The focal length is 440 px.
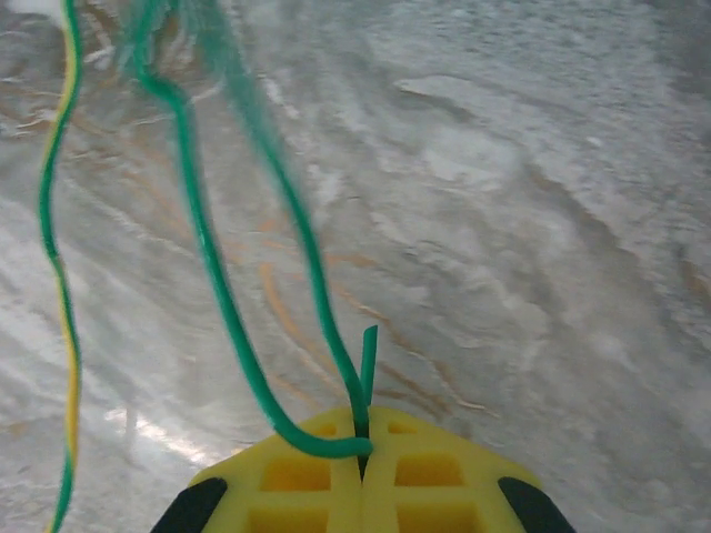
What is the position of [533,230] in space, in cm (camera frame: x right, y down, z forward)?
(4.4, -0.9, 10.9)

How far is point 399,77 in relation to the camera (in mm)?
114

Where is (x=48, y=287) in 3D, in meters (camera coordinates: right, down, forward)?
(-0.089, 0.006, 0.124)

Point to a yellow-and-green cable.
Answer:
(66, 282)

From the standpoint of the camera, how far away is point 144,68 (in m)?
0.12

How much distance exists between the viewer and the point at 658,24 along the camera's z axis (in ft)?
0.35

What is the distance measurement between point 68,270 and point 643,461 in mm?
160

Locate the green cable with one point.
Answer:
(219, 298)

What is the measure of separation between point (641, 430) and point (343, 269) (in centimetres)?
8.3

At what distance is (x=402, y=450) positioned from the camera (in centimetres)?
7.3

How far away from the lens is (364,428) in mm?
82

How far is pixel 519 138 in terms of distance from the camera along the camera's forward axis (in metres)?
0.11

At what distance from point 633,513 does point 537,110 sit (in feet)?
0.33

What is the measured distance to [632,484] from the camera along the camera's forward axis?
0.10m

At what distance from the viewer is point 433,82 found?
113 millimetres

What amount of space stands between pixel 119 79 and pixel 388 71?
0.08 metres
